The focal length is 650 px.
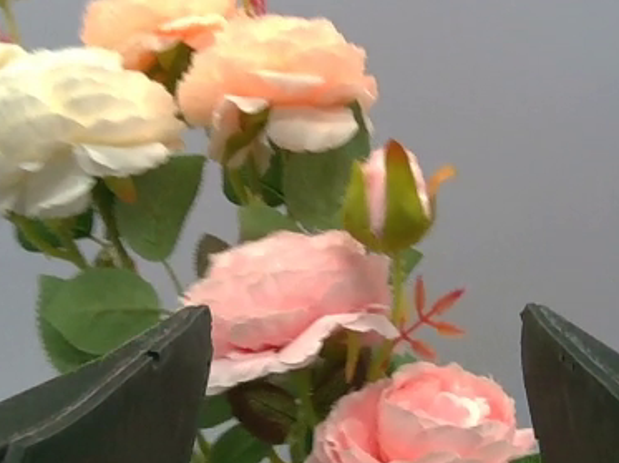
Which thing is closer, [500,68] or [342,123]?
[342,123]

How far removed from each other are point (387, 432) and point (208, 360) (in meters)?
0.077

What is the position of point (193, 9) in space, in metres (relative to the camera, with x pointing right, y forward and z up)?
(-0.045, 0.262, 0.087)

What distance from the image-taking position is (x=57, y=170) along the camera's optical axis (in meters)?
0.230

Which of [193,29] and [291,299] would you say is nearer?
[291,299]

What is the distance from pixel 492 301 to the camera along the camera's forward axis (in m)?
0.637

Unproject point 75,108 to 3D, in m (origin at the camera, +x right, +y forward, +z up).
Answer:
(-0.077, 0.222, 0.040)

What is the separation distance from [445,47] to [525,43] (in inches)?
2.67

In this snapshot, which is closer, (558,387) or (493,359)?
(558,387)

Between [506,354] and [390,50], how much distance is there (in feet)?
1.075

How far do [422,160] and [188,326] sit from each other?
48.5cm

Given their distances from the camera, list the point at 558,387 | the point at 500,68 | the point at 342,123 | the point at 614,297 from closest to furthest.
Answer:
1. the point at 558,387
2. the point at 342,123
3. the point at 500,68
4. the point at 614,297

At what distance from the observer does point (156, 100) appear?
24.1 cm

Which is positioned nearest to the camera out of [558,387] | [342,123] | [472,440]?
[558,387]

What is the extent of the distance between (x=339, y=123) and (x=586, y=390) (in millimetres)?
158

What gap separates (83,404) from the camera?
0.299 ft

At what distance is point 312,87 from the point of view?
23.2 cm

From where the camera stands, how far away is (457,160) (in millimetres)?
588

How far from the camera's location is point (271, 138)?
0.244 meters

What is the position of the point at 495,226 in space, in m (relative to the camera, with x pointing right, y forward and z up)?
(0.177, 0.607, 0.005)

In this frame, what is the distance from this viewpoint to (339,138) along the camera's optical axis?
240 millimetres

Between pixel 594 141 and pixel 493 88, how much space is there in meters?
0.106

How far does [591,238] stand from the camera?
60.0cm
